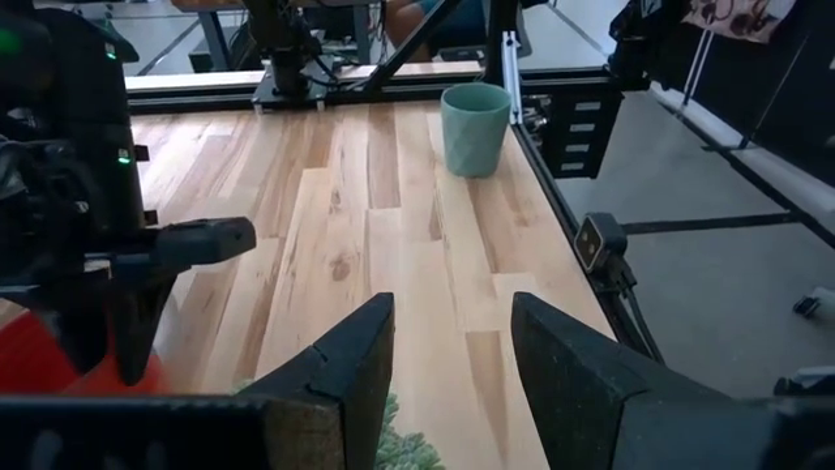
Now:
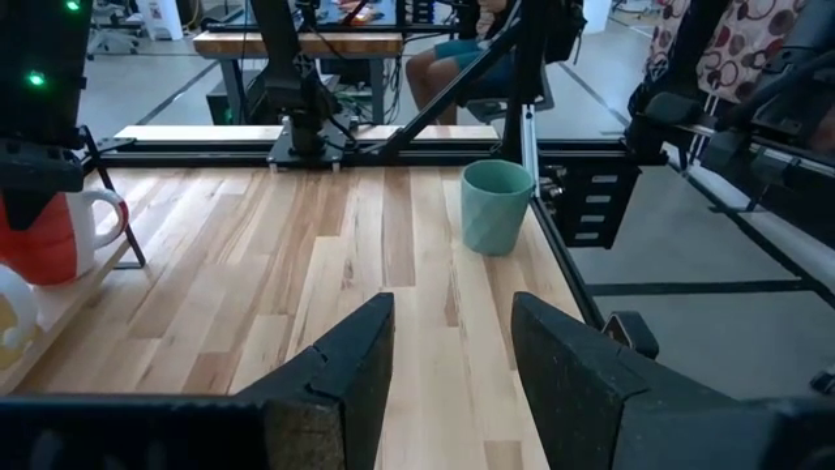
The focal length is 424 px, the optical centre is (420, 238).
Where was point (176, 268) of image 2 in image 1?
[170, 203]
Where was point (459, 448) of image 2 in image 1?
[443, 339]
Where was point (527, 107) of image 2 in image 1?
[508, 34]
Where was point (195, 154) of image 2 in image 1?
[180, 99]
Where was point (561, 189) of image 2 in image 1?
[546, 120]
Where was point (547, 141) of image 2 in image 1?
[529, 72]
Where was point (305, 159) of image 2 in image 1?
[290, 99]
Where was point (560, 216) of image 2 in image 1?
[545, 147]
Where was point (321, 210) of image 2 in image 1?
[308, 146]
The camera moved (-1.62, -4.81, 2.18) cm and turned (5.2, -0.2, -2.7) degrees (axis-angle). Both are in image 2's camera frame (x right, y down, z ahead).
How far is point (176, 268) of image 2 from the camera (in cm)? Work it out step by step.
Match in image 1: (170, 203)
Lens distortion: small
Corrected for the turn = (170, 203) rotated by (-5.2, 0.2, 2.7) degrees = (174, 230)
Parallax in y = 230 − 268 = -38 px
Pixels from centre = 230 − 238 = -8 px
Depth = (focal length × move down − pixels from centre × move ahead) / parallax = (424 × (-4.81) − (-8) × 2.18) / (-38) = (-2039.44 − (-17.44)) / (-38) = -2022 / (-38) = 53.2 cm
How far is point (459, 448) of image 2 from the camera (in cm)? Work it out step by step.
Match in image 1: (443, 339)
Lens distortion: small
Corrected for the turn = (443, 339) rotated by (-5.2, 0.2, 2.7) degrees = (439, 382)
Parallax in y = 382 − 448 = -66 px
Pixels from centre = 382 − 238 = 144 px
Depth = (focal length × move down − pixels from centre × move ahead) / parallax = (424 × (-4.81) − 144 × 2.18) / (-66) = (-2039.44 − 313.92) / (-66) = -2353.36 / (-66) = 35.7 cm
